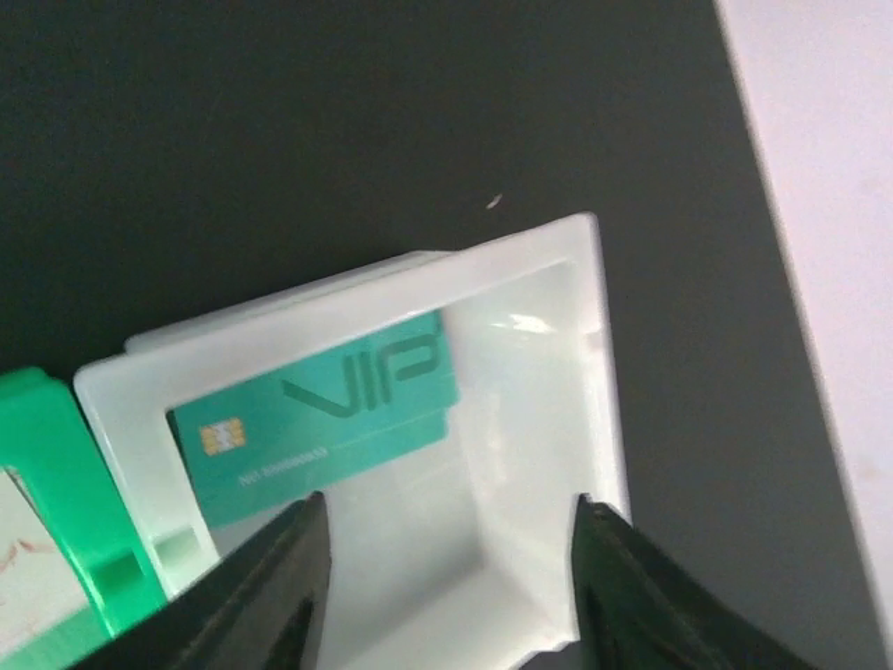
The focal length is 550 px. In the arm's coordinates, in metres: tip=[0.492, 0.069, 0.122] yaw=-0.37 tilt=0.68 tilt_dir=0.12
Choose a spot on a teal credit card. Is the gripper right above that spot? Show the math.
Teal credit card: pixel (302, 426)
Going straight down, the gripper lands at: (283, 411)
Error right in the image ≈ 0.007 m
Error up in the image ≈ -0.006 m
Image right, in the arm's axes = (cos(yaw), sin(yaw)) = (cos(-0.37), sin(-0.37)) = (0.932, -0.362)
Image up, in the arm's axes = (-sin(yaw), cos(yaw)) = (0.362, 0.932)
Move = error right × image right + error up × image up = 0.007 × (0.932, -0.362) + (-0.006) × (0.362, 0.932) = (0.004, -0.008) m
Target = tip + move = (0.492, 0.069) + (0.004, -0.008) = (0.496, 0.061) m
Distance to move = √(0.004² + (-0.008)²) = 0.009 m
Lined up (within 0.02 m)? 0.009 < 0.02, so yes
